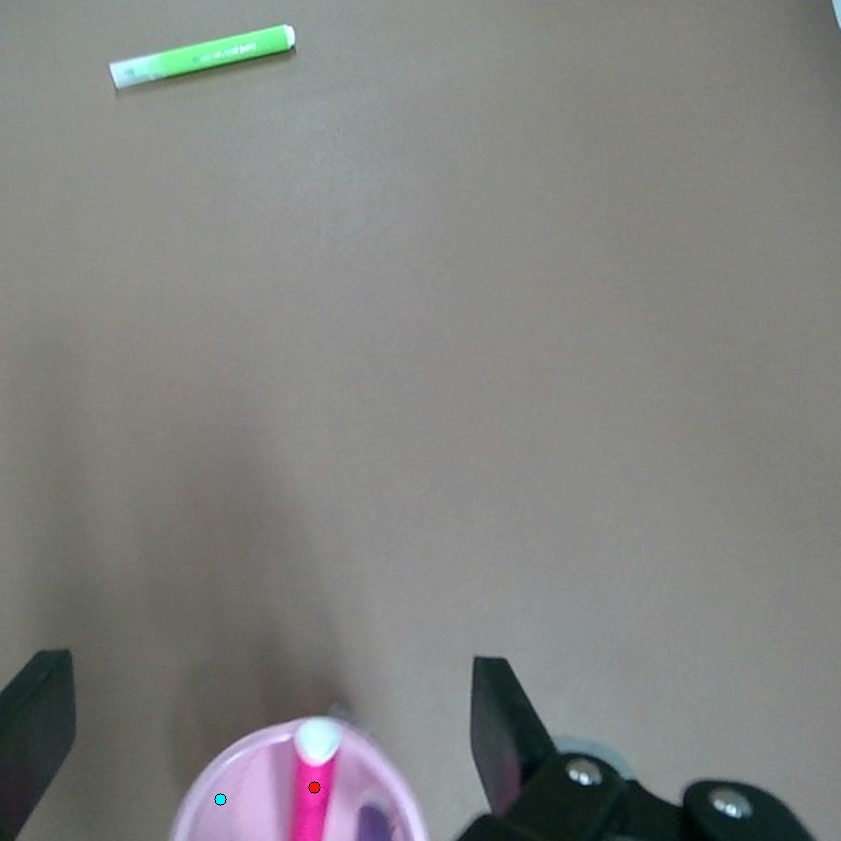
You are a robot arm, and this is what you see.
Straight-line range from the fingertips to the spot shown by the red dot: 0.118 metres.
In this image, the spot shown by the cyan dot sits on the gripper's left.
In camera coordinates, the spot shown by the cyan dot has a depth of 0.253 metres.
